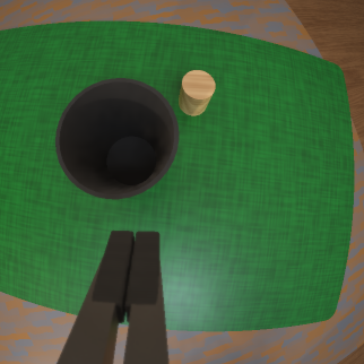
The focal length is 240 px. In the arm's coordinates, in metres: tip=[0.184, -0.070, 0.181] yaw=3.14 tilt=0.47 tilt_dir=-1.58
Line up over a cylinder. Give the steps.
Cylinder: pixel (196, 92)
Going straight down, the gripper lands at: (148, 218)
Error right in the picture ≈ 0.045 m
Error up in the picture ≈ 0.118 m
Picture right, in the arm's axes = (cos(yaw), sin(yaw)) = (cos(3.14), sin(3.14)) = (-1.000, 0.002)
Picture up, in the arm's axes = (-sin(yaw), cos(yaw)) = (-0.002, -1.000)
Move = error right × picture right + error up × picture up = 0.045 × (-1.000, 0.002) + 0.118 × (-0.002, -1.000) = (-0.045, -0.118) m
Goal = tip + move = (0.184, -0.070) + (-0.045, -0.118) = (0.139, -0.188) m
Length of the move = √((-0.045)² + (-0.118)²) = 0.126 m
Lined up before moving (within 0.02 m)? 0.126 ≥ 0.02, so no
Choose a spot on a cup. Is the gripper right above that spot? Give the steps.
Cup: pixel (116, 138)
Going straight down, the gripper lands at: (148, 218)
Error right in the picture ≈ -0.033 m
Error up in the picture ≈ 0.081 m
Picture right, in the arm's axes = (cos(yaw), sin(yaw)) = (cos(3.14), sin(3.14)) = (-1.000, 0.002)
Picture up, in the arm's axes = (-sin(yaw), cos(yaw)) = (-0.002, -1.000)
Move = error right × picture right + error up × picture up = -0.033 × (-1.000, 0.002) + 0.081 × (-0.002, -1.000) = (0.033, -0.081) m
Goal = tip + move = (0.184, -0.070) + (0.033, -0.081) = (0.217, -0.151) m
Length of the move = √(0.033² + (-0.081)²) = 0.087 m
Lined up (within 0.02 m)? 0.087 ≥ 0.02, so no
